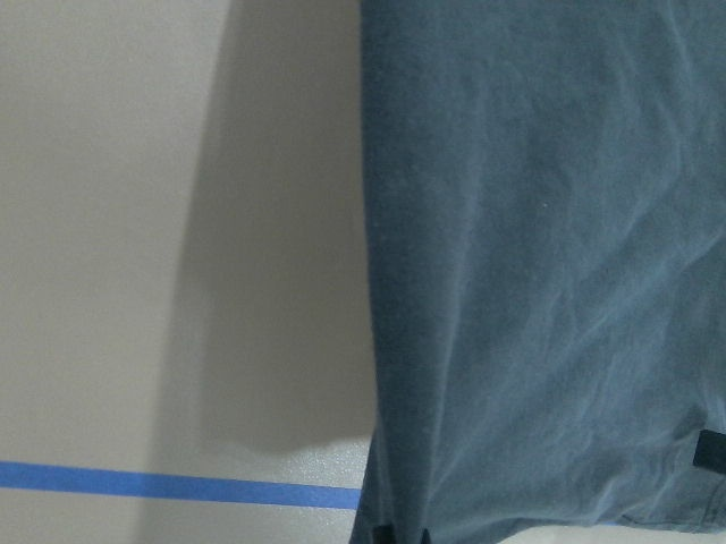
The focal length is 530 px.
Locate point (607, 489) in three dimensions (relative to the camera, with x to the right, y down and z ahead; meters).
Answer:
(0.131, 0.115, 0.283)

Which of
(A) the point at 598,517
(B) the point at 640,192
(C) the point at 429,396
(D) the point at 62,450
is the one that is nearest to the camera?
(C) the point at 429,396

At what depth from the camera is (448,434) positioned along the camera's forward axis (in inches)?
7.95

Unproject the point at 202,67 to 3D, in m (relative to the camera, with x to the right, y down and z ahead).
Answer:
(-0.053, -0.069, 0.175)

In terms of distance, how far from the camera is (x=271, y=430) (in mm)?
213

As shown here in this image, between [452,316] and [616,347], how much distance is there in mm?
124

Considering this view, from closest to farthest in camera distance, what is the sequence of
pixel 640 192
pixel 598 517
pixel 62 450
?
pixel 62 450 < pixel 640 192 < pixel 598 517

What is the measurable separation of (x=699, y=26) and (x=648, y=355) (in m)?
0.159

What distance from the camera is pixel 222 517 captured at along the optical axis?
0.214 meters

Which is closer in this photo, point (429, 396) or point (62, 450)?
point (429, 396)

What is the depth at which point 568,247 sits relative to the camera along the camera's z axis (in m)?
0.221

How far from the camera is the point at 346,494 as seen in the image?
0.233m

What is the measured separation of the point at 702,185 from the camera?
0.859ft

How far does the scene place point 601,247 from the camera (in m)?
0.233

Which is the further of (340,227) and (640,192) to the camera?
(640,192)

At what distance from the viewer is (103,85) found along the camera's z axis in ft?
0.543

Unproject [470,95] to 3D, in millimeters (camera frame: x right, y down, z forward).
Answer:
(37, -63, 185)

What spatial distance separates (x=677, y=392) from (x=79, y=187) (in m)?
0.309

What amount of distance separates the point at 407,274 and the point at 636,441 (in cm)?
20.2

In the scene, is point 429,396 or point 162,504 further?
point 162,504

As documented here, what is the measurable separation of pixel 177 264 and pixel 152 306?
0.017 metres

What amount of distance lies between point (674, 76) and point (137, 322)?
24.9 cm

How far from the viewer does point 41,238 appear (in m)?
0.169
